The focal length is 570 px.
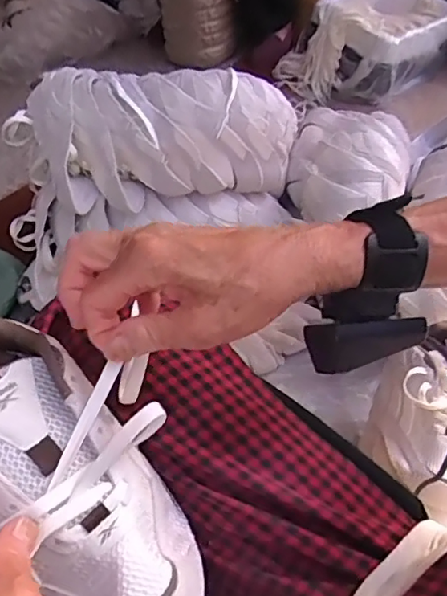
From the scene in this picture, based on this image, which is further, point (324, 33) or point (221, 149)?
point (324, 33)

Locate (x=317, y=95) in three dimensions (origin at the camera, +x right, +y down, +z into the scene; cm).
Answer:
(23.8, -51.4, 144.8)

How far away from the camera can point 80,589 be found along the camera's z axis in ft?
1.02

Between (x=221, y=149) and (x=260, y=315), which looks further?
(x=221, y=149)

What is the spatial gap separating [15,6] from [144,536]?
1.60m

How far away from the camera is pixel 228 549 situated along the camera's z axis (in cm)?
36.0

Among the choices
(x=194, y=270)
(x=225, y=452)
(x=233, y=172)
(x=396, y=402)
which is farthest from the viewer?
(x=233, y=172)

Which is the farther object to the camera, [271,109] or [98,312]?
[271,109]

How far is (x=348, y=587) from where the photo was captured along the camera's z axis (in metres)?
0.33

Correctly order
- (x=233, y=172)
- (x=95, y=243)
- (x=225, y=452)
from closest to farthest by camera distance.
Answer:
1. (x=95, y=243)
2. (x=225, y=452)
3. (x=233, y=172)

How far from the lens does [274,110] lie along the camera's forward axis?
2.577 ft

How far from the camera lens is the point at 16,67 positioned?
1457 mm

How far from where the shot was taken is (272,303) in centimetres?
28.9

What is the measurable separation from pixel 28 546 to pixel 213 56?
145.2 centimetres

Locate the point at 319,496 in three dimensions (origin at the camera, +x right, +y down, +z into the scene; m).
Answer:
(0.061, 0.126, 0.360)

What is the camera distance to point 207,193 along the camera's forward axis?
75.5 centimetres

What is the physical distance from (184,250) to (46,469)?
0.14 m

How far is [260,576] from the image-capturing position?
343mm

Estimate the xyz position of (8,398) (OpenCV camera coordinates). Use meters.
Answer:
(-0.120, 0.056, 0.314)

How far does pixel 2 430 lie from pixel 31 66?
55.52 inches

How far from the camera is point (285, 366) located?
0.87 meters

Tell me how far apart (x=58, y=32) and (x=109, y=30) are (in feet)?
0.51

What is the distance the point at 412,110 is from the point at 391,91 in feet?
0.29
